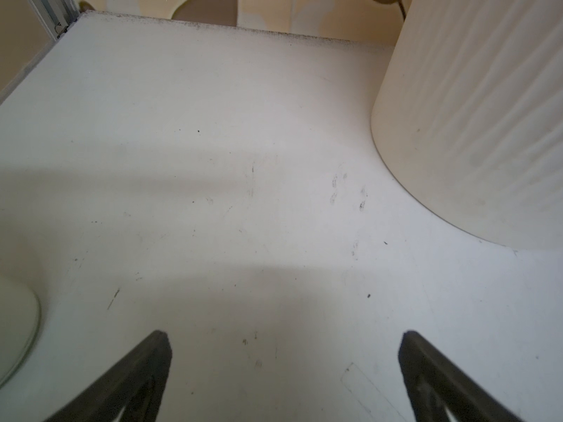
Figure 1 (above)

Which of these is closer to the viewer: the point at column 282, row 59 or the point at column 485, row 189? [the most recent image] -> The point at column 485, row 189.
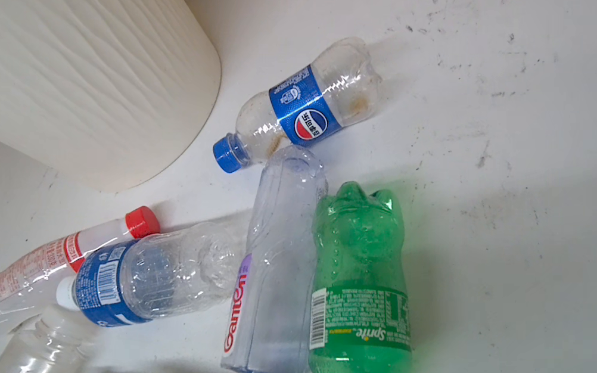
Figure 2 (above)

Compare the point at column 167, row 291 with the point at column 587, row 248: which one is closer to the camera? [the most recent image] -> The point at column 587, row 248.
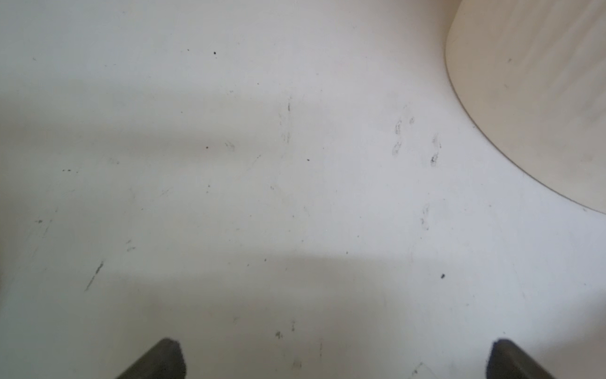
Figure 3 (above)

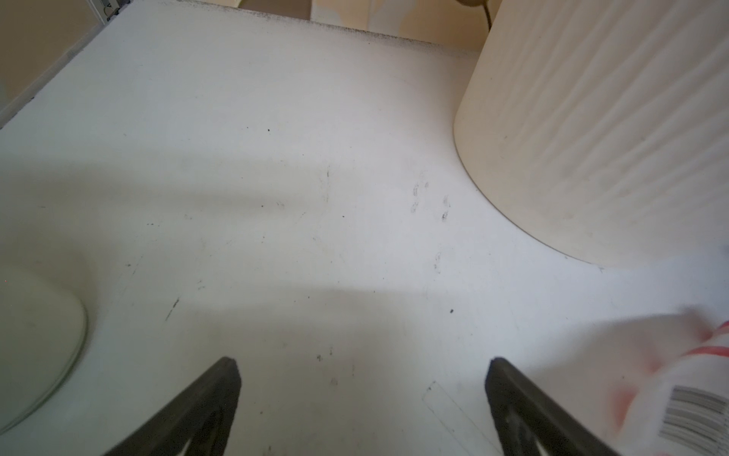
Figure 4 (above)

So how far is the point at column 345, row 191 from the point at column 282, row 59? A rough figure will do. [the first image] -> Approximately 20 cm.
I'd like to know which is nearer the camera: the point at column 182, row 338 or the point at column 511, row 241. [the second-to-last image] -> The point at column 182, row 338.
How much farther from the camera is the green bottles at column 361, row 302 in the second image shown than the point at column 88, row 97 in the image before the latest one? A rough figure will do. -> 3 cm.
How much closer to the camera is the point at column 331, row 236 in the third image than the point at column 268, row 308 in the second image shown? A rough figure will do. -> 10 cm.
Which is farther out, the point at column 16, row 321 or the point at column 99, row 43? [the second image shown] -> The point at column 16, row 321.
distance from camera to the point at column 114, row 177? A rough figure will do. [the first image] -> Approximately 19 cm.
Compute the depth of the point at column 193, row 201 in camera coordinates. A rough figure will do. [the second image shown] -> Approximately 40 cm.
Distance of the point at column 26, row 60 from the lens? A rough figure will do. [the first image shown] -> Approximately 28 cm.
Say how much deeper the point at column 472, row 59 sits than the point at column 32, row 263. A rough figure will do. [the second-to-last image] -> Approximately 5 cm.
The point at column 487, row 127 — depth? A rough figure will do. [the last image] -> Approximately 19 cm.
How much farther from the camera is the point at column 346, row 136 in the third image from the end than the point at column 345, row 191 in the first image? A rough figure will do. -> 15 cm.
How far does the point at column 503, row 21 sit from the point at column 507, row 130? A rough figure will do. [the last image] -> Approximately 7 cm.
